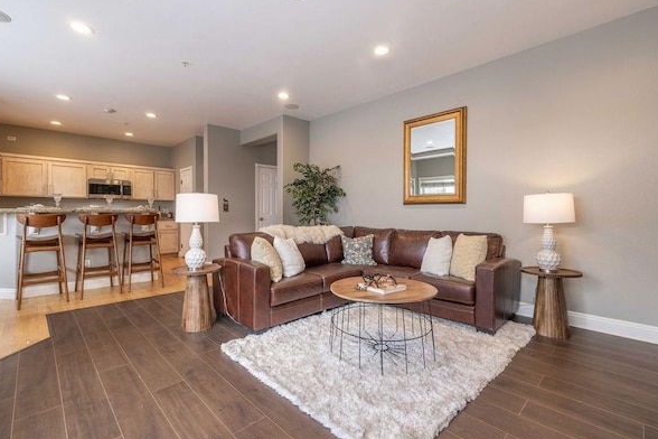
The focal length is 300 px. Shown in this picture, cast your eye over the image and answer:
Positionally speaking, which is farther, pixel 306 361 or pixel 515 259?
pixel 515 259

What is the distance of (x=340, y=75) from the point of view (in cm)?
373

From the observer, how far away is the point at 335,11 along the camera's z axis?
2.51 metres

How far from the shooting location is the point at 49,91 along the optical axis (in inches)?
160

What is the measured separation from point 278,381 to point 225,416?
385mm

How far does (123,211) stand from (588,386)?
5693mm

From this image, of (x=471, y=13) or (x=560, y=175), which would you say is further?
(x=560, y=175)

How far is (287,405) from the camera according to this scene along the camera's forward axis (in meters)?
1.75

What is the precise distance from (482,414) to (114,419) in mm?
2007

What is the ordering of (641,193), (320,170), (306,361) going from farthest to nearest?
1. (320,170)
2. (641,193)
3. (306,361)

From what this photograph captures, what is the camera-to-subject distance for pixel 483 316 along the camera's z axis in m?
2.71

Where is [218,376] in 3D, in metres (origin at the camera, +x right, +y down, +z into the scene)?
(-0.75, 1.07, 2.06)

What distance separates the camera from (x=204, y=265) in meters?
2.98

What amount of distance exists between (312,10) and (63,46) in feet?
8.40

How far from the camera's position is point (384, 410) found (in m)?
1.68

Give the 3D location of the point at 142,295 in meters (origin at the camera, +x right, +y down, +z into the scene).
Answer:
(-2.47, 1.00, 3.97)

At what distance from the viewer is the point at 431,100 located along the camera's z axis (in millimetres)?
3955

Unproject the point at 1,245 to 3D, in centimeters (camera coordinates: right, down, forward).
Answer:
(-412, 33, 374)

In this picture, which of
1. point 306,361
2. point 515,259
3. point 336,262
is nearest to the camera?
point 306,361

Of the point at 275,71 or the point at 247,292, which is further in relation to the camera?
the point at 275,71

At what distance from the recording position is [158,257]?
4.41 meters

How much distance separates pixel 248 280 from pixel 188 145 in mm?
5337

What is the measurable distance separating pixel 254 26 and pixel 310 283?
245 cm
